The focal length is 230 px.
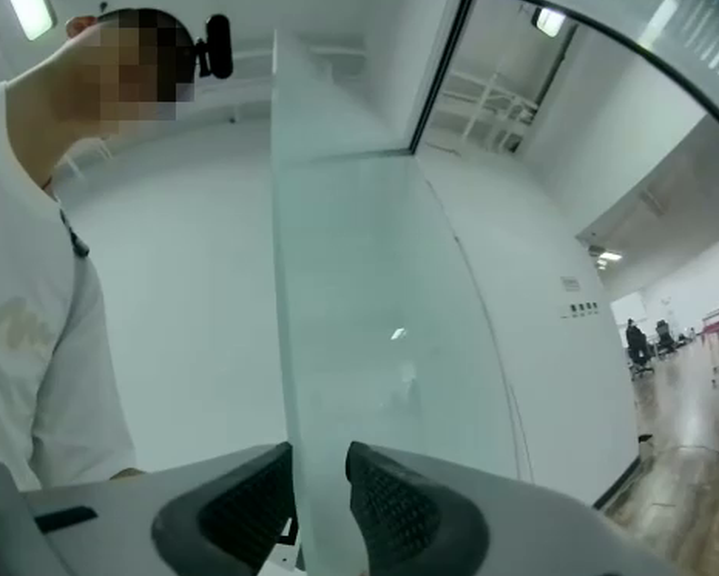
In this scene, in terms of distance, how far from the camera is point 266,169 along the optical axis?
1.453 metres

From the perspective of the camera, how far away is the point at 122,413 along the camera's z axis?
633 millimetres

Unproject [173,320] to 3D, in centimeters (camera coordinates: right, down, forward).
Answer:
(-88.3, 12.7, 89.7)

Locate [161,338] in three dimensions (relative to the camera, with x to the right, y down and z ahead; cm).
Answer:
(-92.7, 21.0, 84.3)

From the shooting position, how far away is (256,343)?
0.940 metres

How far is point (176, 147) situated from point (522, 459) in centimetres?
284.4

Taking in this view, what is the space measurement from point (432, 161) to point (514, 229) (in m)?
0.779

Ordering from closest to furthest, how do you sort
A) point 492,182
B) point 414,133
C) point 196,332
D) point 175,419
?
point 175,419, point 196,332, point 414,133, point 492,182

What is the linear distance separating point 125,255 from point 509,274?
7.547 feet

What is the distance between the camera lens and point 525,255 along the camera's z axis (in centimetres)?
146.5

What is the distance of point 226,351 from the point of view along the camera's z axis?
895mm

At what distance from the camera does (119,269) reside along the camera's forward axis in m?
0.944

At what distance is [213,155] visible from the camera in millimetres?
1467

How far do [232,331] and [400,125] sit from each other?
56.13 inches

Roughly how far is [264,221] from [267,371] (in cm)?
83.0

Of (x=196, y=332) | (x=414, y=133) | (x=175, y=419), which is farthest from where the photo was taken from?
(x=414, y=133)

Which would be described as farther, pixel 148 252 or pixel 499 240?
pixel 499 240

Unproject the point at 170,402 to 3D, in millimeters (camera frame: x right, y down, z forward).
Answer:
(-816, 474, 730)

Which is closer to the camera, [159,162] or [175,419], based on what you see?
[175,419]

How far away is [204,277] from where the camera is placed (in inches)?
40.62

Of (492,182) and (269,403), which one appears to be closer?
(269,403)

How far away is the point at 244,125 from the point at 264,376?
2033 millimetres

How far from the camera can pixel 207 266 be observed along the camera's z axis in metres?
1.062
